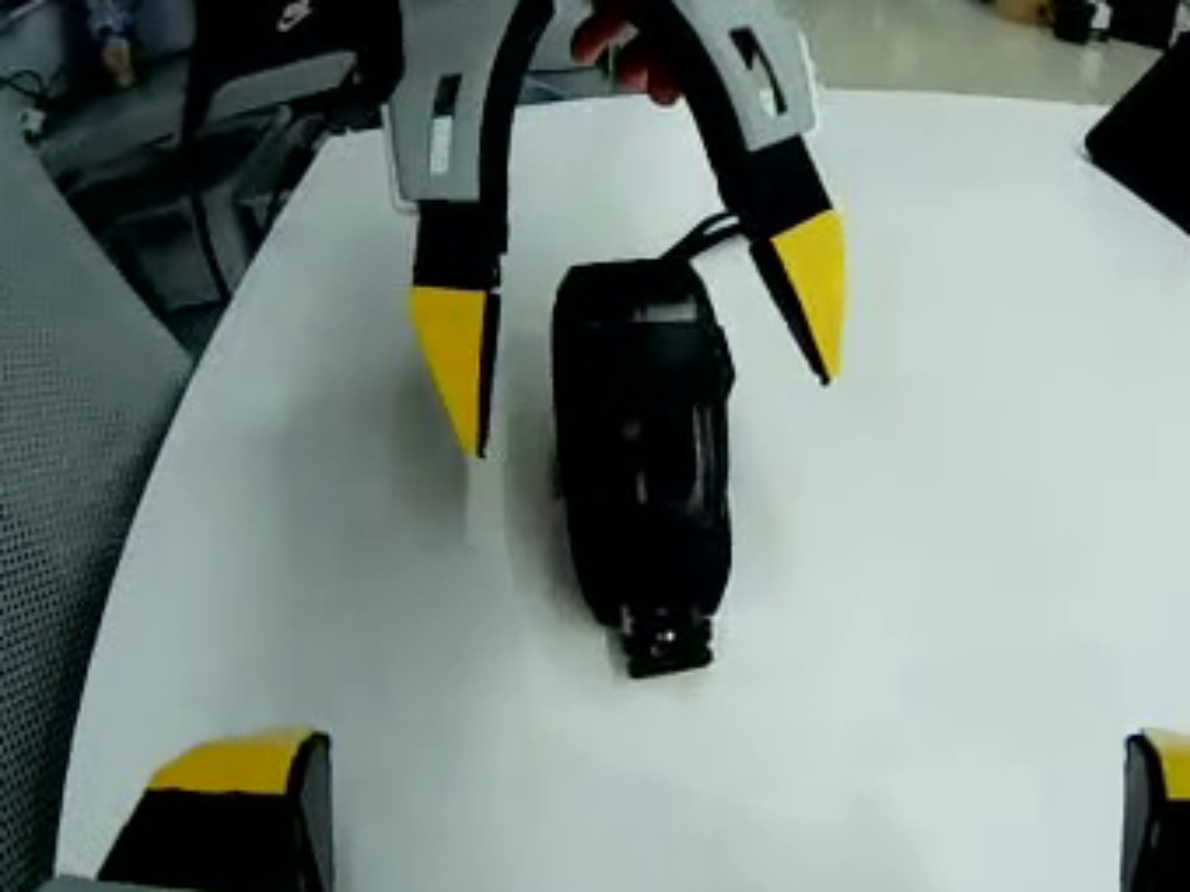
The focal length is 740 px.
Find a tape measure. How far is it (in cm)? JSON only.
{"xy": [638, 446], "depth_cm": 17.8}
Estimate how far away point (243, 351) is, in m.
0.306
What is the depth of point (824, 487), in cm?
25.3
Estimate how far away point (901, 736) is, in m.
0.185
